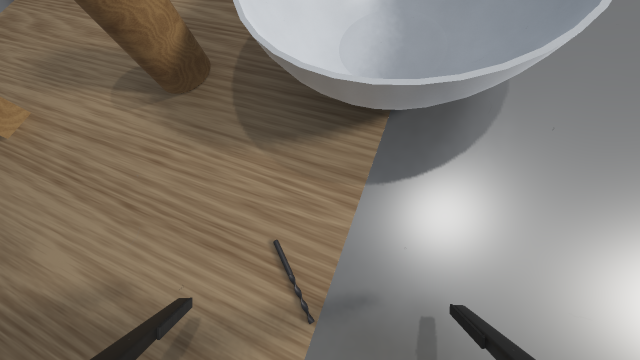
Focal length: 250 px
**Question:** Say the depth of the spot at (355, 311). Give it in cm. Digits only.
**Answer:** 13.2

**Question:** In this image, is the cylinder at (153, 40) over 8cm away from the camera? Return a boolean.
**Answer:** true

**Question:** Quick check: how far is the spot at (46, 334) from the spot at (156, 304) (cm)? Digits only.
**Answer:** 7.0

